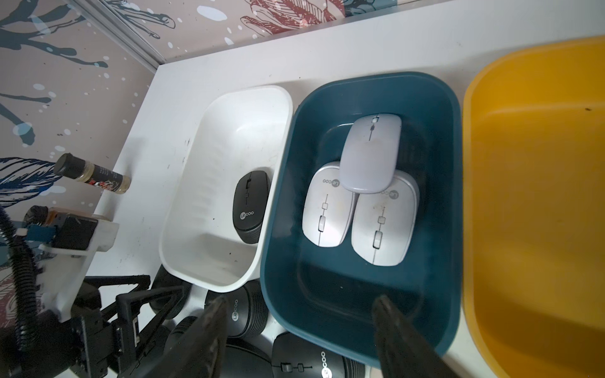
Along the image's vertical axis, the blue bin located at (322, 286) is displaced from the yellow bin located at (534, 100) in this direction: down.
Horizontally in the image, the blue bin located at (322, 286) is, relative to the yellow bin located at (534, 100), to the left.
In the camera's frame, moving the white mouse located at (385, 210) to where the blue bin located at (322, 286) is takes 61 millimeters to the left, 84 millimeters down and 28 millimeters forward.
